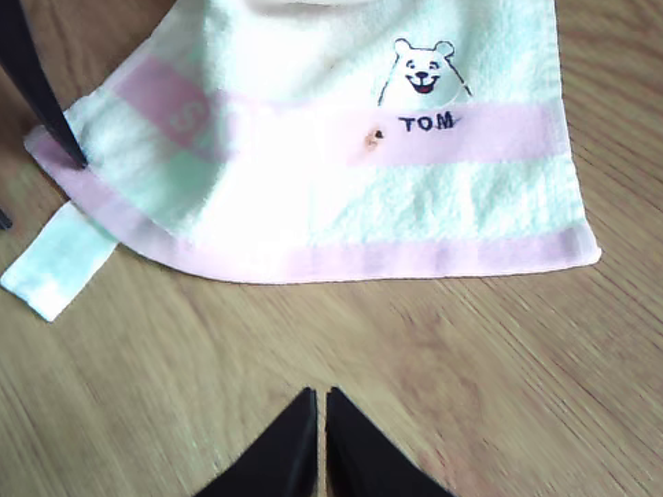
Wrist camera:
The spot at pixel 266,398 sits 19.8cm from the camera.
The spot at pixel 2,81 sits 26.6cm from the camera.
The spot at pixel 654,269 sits 20.0cm from the camera.
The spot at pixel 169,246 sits 22.0cm from the camera.
